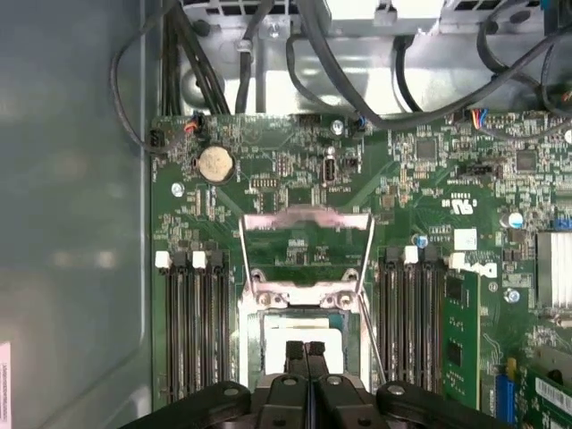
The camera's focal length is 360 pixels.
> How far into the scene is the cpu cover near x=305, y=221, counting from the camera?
21 centimeters
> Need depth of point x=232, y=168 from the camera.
21 centimeters
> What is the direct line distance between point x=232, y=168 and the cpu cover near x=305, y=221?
5 centimeters
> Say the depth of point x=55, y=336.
13 centimeters
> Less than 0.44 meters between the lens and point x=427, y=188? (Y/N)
Y
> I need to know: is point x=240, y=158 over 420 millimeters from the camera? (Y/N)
N
